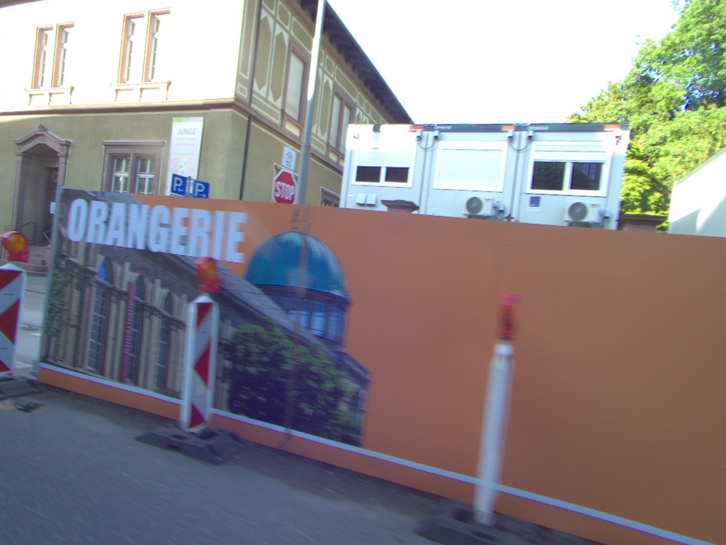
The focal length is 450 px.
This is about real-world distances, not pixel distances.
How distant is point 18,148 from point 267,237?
710 inches

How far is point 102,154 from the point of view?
49.1 feet

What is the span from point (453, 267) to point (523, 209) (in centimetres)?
932

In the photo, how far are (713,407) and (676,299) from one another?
2.13ft

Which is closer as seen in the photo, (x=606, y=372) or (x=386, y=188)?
(x=606, y=372)

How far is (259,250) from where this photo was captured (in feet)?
12.0

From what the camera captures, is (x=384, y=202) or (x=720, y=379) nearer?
(x=720, y=379)

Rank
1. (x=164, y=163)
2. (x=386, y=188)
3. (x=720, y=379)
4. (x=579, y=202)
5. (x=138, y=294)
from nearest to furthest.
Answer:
(x=720, y=379)
(x=138, y=294)
(x=579, y=202)
(x=386, y=188)
(x=164, y=163)

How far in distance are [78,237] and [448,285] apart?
12.3 ft

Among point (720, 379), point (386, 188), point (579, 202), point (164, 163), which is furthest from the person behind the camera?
point (164, 163)

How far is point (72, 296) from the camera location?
446 cm

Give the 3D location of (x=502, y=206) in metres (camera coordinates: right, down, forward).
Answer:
(3.63, -1.65, 11.88)

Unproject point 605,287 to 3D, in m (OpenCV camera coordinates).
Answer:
(1.61, 0.10, 3.00)

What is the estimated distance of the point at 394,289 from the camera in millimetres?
3389

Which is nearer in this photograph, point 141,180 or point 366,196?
point 366,196

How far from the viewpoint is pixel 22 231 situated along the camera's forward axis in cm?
1664

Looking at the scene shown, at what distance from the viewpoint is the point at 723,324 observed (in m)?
2.76

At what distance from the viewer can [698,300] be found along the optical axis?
9.26 feet

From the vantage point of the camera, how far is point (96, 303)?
4339 mm

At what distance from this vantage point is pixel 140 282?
4.17m

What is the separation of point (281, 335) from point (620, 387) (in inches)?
96.4

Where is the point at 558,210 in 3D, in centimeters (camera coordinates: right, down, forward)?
(493, -151, 1149)

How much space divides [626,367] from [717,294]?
2.18ft
